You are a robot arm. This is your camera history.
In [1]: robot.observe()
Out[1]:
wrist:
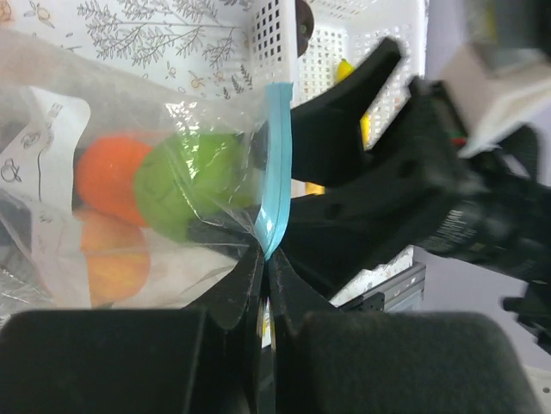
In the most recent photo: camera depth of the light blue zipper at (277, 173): 14 centimeters
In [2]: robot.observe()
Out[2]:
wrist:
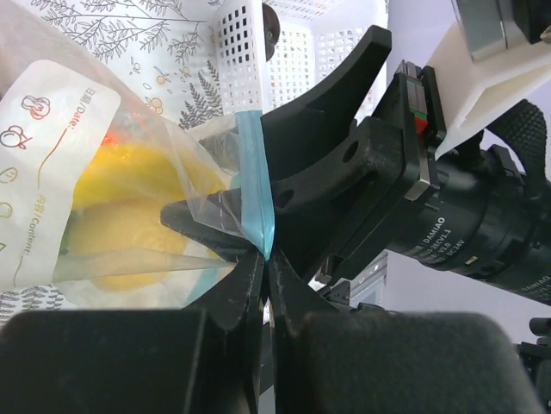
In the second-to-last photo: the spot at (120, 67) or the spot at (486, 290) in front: The spot at (120, 67)
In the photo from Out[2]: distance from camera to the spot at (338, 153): 12 centimeters
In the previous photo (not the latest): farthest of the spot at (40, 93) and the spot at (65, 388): The spot at (40, 93)
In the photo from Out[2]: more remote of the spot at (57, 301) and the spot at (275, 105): The spot at (275, 105)
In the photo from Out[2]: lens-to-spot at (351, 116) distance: 17 centimeters
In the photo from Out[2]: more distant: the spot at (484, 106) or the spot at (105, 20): The spot at (105, 20)
